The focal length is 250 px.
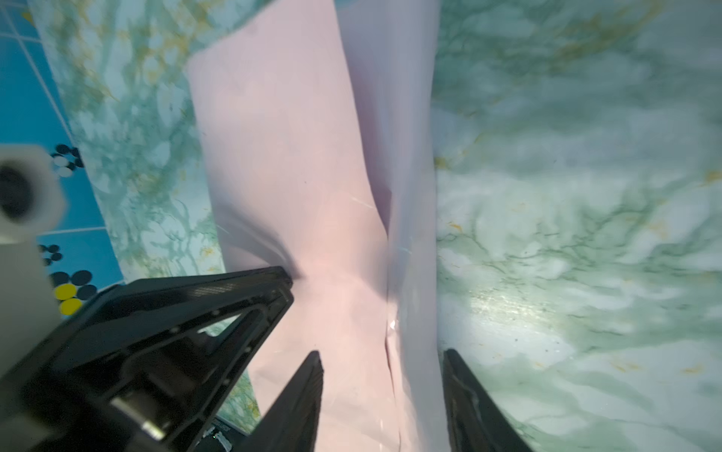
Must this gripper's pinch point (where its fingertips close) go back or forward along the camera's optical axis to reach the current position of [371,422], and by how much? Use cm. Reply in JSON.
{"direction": "forward", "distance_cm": 4.8}

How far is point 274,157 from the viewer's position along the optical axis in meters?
0.11

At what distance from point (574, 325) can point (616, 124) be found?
110 millimetres

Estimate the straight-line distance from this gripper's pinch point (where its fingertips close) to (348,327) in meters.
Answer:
0.05

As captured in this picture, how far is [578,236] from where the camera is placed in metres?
0.14

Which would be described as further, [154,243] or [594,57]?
[154,243]

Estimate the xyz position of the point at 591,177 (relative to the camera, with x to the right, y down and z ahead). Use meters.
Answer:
(0.111, -0.021, 0.135)

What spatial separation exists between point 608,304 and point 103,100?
1.999 feet

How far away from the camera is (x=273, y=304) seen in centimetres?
13.1

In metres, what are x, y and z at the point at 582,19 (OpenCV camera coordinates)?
(0.097, -0.091, 0.122)

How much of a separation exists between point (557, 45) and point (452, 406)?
0.529ft

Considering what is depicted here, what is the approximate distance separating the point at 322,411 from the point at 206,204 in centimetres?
26.3

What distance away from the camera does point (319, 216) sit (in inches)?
4.66

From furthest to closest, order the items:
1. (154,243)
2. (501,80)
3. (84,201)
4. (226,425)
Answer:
(84,201) > (226,425) > (154,243) > (501,80)

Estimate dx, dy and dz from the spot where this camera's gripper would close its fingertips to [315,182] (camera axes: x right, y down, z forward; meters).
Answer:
(-0.028, -0.066, 0.015)

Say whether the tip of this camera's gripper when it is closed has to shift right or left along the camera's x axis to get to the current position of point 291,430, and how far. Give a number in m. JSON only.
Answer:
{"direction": "left", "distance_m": 0.023}

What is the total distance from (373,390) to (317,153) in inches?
4.68

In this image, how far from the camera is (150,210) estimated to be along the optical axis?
374mm

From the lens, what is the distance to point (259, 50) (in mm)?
93

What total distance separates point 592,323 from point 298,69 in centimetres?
19.8

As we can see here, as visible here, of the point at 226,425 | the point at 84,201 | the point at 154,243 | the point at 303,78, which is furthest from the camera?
the point at 84,201

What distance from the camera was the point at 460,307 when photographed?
186mm

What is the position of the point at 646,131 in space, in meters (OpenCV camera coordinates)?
(0.127, -0.040, 0.121)

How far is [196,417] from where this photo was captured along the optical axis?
0.12m

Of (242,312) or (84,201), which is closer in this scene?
(242,312)

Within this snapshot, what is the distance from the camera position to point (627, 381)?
148 mm

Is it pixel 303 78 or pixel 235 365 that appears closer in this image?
pixel 303 78
